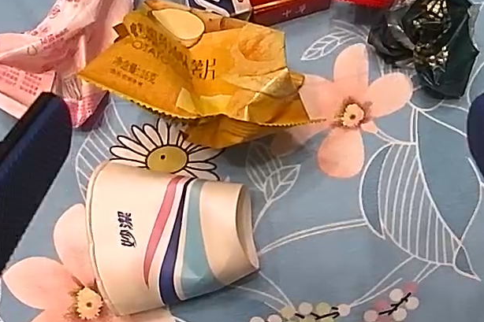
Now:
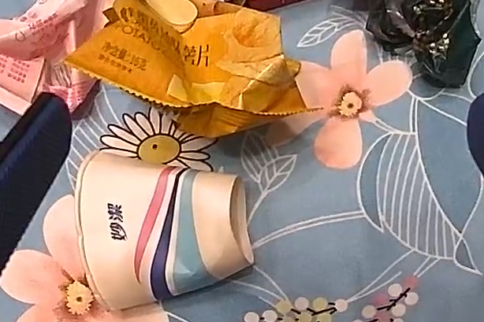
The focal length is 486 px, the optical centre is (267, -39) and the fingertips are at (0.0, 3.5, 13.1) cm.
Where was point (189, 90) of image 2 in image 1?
[197, 103]
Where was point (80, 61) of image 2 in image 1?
[91, 75]
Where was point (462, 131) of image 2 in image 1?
[461, 140]
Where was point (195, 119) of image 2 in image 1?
[203, 130]
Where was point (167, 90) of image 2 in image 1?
[176, 103]
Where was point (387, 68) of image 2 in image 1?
[388, 80]
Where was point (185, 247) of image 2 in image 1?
[193, 253]
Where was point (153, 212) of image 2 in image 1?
[162, 220]
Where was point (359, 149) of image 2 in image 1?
[361, 159]
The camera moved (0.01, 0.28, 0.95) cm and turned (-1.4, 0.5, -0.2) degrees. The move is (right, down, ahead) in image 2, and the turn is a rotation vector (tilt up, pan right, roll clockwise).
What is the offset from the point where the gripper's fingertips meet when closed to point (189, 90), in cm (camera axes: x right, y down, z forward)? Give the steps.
Match in image 1: (197, 103)
Lens distortion: small
Without the rotation = (197, 103) rotated by (1.4, -0.5, 0.2) degrees = (193, 90)
Parallax in x = 193 - 189 = 4 px, too small to triangulate
Estimated depth ≈ 21.7 cm
Right of the camera ≈ -3.6 cm
Down from the camera ≈ 6.0 cm
From the fingertips = (right, down, depth) - fingertips = (-3.6, 6.0, 21.7) - (0.0, 3.5, 13.1) = (-3.6, 2.5, 8.6) cm
Would the fingertips close on that exact spot? no
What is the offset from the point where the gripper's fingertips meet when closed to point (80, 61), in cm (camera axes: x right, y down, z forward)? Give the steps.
Match in image 1: (91, 75)
Lens distortion: too large to triangulate
Estimated depth ≈ 19.7 cm
Right of the camera ≈ -8.1 cm
Down from the camera ≈ 4.4 cm
From the fingertips = (right, down, depth) - fingertips = (-8.1, 4.4, 19.7) - (0.0, 3.5, 13.1) = (-8.1, 0.9, 6.6) cm
Would the fingertips close on that exact spot? no
